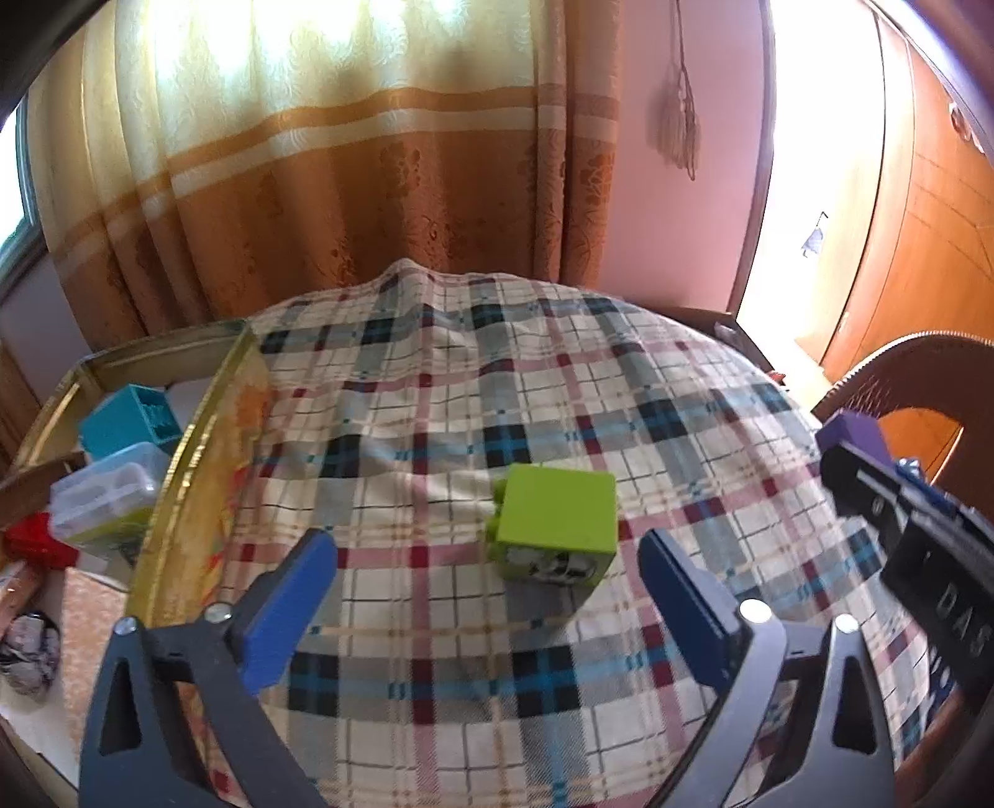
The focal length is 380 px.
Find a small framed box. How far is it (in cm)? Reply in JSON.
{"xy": [553, 526], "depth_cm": 11.6}
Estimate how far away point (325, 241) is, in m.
0.454
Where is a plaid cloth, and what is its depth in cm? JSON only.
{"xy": [436, 680], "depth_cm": 10.8}
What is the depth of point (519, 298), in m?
0.262
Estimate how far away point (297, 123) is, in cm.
32.1
